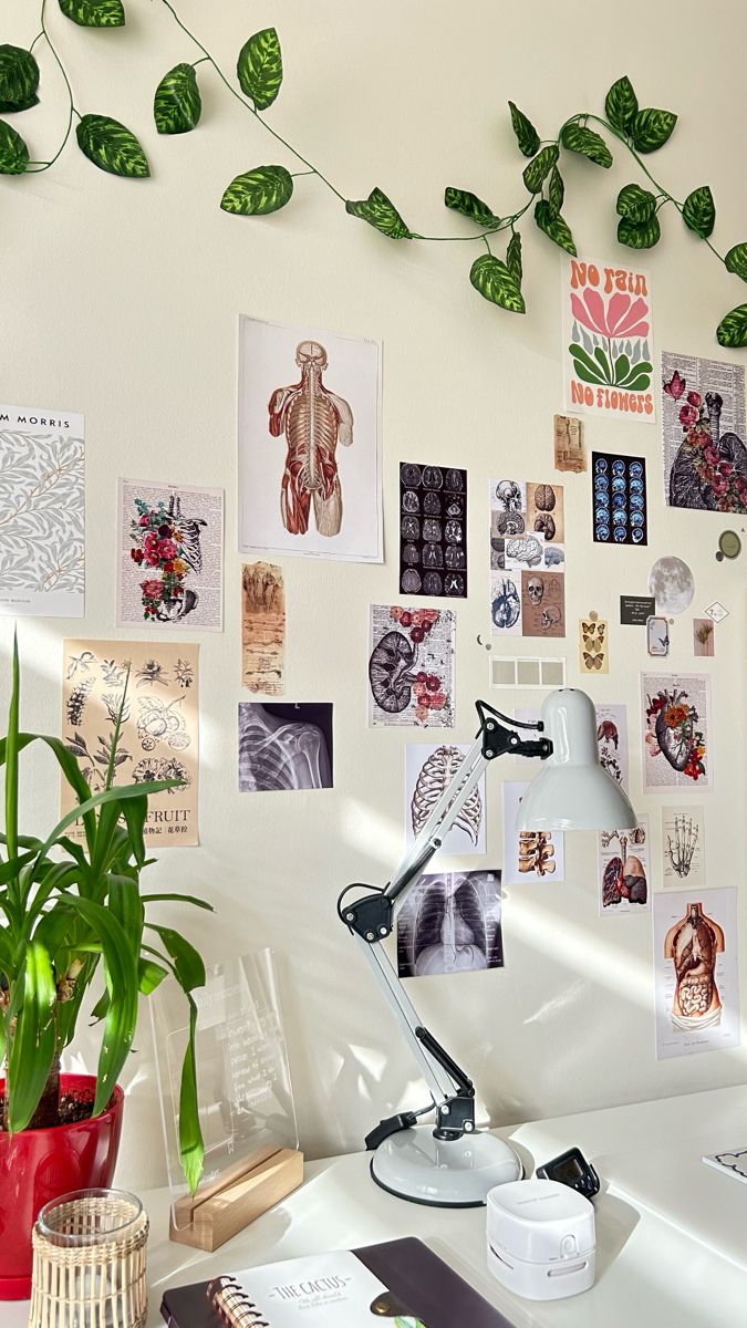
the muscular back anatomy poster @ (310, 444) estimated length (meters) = 0.25
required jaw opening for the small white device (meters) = 0.11
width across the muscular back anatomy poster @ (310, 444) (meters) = 0.16
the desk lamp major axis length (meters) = 0.54
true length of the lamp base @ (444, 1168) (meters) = 0.15
